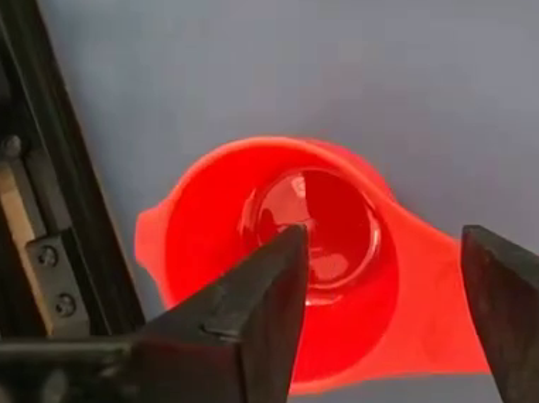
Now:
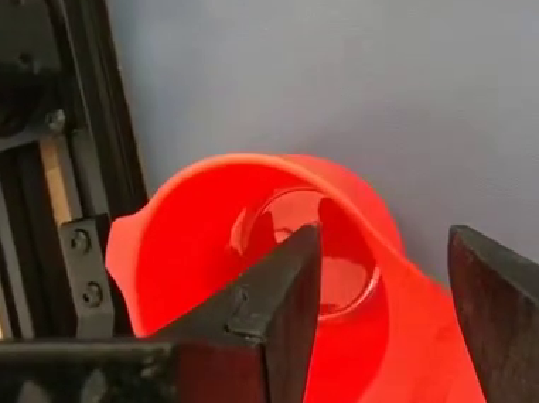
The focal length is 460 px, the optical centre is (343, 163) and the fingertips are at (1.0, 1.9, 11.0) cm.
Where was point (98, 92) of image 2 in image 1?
[49, 114]
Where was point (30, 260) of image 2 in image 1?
out of view
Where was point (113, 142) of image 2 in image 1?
[69, 160]
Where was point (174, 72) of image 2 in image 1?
[122, 89]
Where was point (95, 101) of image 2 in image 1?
[47, 123]
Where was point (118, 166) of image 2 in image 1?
[75, 182]
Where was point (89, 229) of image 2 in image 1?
[56, 245]
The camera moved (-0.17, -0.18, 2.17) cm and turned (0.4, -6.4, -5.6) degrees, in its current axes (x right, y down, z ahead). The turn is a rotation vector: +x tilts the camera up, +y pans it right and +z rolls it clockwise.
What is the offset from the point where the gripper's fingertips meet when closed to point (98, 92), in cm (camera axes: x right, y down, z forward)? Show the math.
In image 1: (49, 114)
Lens distortion: small
Corrected for the turn = (49, 114) rotated by (-0.4, 6.4, 5.6) degrees = (122, 96)
Disparity in x = 122 - 98 = 24 px
Pixels from centre = 122 - 343 = -221 px
Depth = (focal length * move right - pixels from centre * move ahead) / disparity = (460 * (-0.17) - (-221) * 2.17) / 24 = (-78.2 - (-479.57)) / 24 = 401.37 / 24 = 16.7 cm
Right of the camera = (x - centre x) * depth / focal length = (98 - 343) * 16.7 / 460 = -8.9 cm
Down from the camera = (y - centre y) * depth / focal length = (92 - 163) * 16.7 / 460 = -2.6 cm
From the fingertips = (right, down, depth) - fingertips = (-8.9, -2.6, 16.7) - (1.0, 1.9, 11.0) = (-9.9, -4.5, 5.7) cm
Would closing now pinch that exact spot? no
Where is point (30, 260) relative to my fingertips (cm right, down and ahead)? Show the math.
In image 1: out of view, so can't triangulate
Estimated depth: about 18.7 cm
Right of the camera: about -12.9 cm
Down from the camera: about 4.0 cm
From the fingertips = (right, down, depth) - fingertips = (-12.9, 4.0, 18.7) - (1.0, 1.9, 11.0) = (-13.9, 2.1, 7.7) cm
Would closing now pinch that exact spot? no
